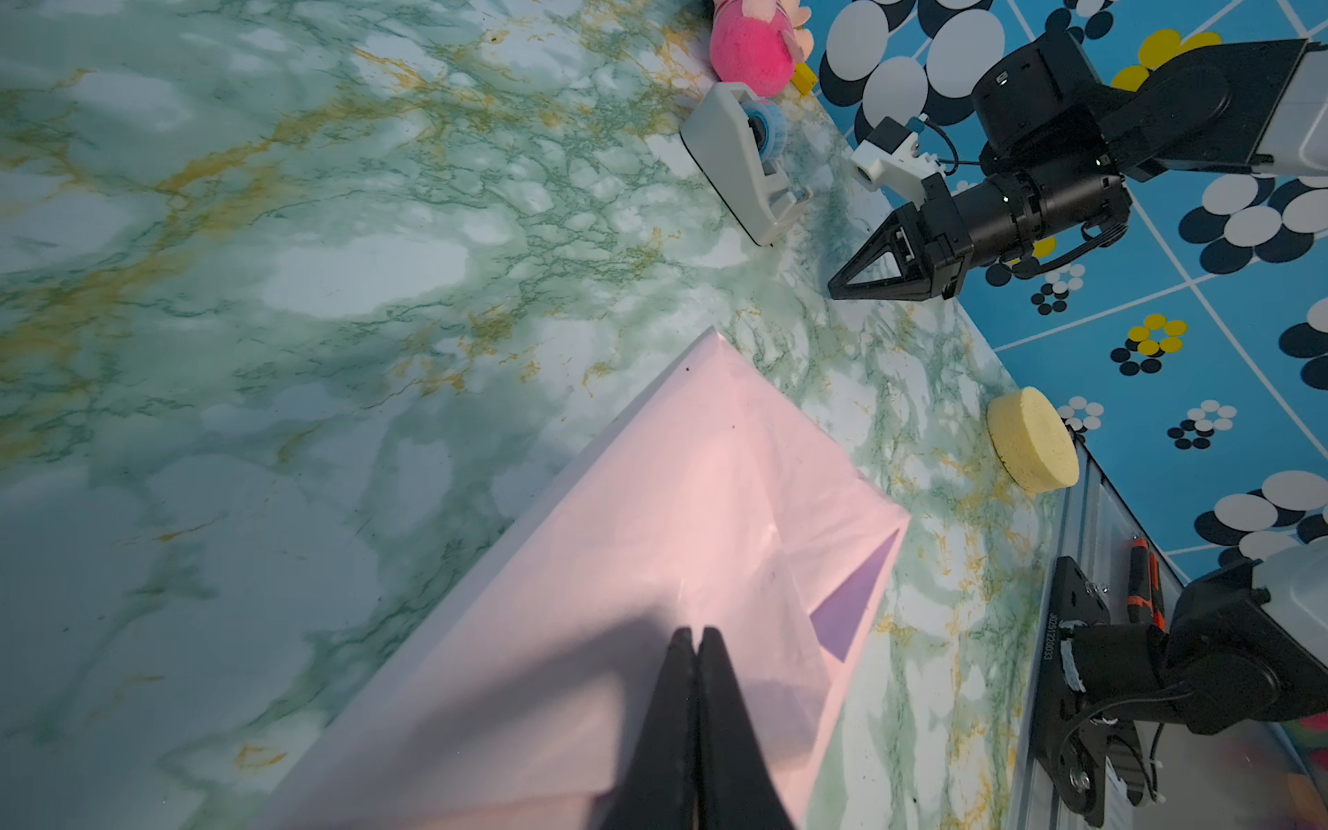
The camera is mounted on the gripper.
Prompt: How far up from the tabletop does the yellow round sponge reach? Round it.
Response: I'd say 3 centimetres.

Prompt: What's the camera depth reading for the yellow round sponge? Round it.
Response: Maybe 46 centimetres.

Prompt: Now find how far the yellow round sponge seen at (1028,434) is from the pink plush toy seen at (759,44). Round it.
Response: They're about 43 centimetres apart.

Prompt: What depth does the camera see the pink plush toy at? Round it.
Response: 42 centimetres or so.

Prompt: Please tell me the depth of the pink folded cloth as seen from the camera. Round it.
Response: It's roughly 8 centimetres from the lens.

